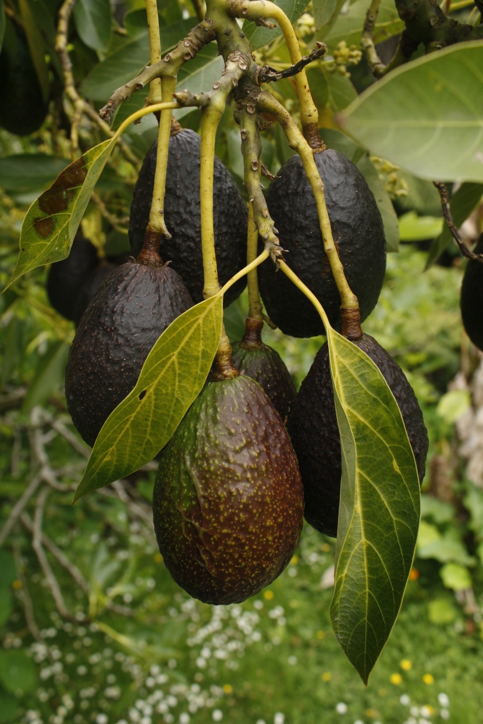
(1) Please verify whether the lens is less than 1000 mm from the fruit stalk located at (319,200).
Solution: yes
(2) What depth does the camera see the fruit cluster located at (247,389) at? A rough figure will do. Tell me briefly.
Solution: Approximately 456 mm.
(3) how far away is the avocado located at (228,495) from the camera in this shot
A rough figure will do. Tell me briefly.
Solution: The depth is 436 mm.
(4) If I'm looking through this camera, how far away is the green leaf located at (370,507)? A rough figure will do. Tell me briefly.
Solution: Looks like 429 mm.
(5) Camera-to-point at (203,563) range? A rough figure will do. Tell me briefly.
Solution: About 443 mm.
(6) What's the length of the vector from the green leaf located at (370,507) to the point at (163,421)? A rough figure will do. Tell me briefly.
Solution: That's roughly 102 mm.
(7) What's the as-the-crow-flies distance from the fruit stalk located at (319,200) to the avocado located at (228,495)? A rough figure will do. Tell me briefly.
Solution: My estimate is 143 mm.
